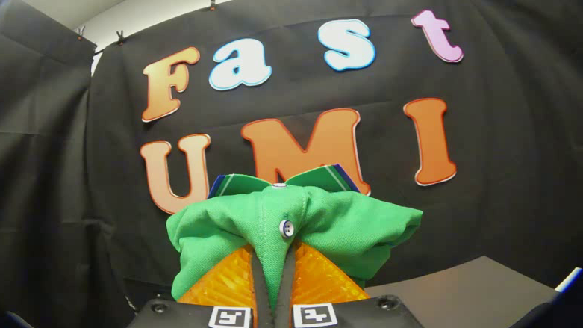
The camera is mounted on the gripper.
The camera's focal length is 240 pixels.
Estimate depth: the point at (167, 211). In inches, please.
36.1 in.
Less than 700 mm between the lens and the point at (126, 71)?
No.
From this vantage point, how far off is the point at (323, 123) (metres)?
0.876 m.
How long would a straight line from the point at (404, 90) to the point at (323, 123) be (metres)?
0.367 m.
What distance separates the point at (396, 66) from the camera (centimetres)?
86.5 cm.
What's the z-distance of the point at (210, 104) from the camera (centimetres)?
96.6 cm.
